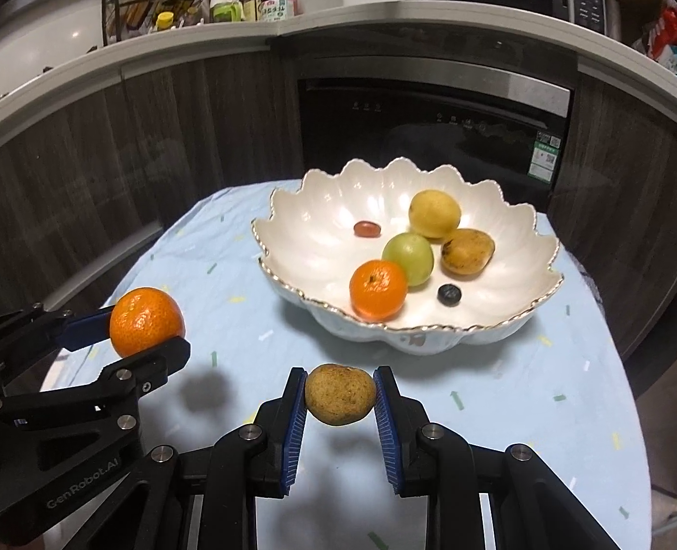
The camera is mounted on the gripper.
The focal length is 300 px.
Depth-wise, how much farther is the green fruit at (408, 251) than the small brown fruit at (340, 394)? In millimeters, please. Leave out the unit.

149

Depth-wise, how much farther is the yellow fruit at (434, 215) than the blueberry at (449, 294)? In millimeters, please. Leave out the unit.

50

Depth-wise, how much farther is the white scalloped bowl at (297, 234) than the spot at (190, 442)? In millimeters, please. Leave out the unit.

138

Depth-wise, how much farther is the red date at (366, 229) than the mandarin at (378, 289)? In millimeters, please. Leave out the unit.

107

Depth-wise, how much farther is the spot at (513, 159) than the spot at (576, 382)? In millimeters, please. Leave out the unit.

247

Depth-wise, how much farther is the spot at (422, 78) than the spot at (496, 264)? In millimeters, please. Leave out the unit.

162

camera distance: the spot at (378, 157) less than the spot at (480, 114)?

no

